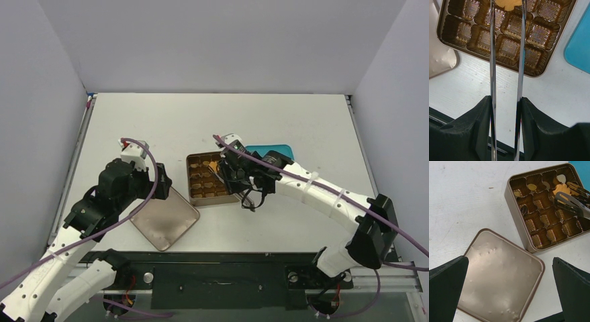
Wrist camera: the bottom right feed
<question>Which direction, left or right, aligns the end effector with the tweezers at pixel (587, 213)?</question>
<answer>right</answer>
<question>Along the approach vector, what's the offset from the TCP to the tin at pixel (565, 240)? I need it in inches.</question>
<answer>5.3 inches</answer>
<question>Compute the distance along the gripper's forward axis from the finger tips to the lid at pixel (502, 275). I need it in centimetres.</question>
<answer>7.6 centimetres</answer>
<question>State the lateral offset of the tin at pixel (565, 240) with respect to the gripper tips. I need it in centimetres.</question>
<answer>12.1 centimetres to the right</answer>
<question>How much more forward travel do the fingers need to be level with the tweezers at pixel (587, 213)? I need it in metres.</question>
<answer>0.127 metres</answer>
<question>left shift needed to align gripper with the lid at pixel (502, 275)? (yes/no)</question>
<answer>yes</answer>
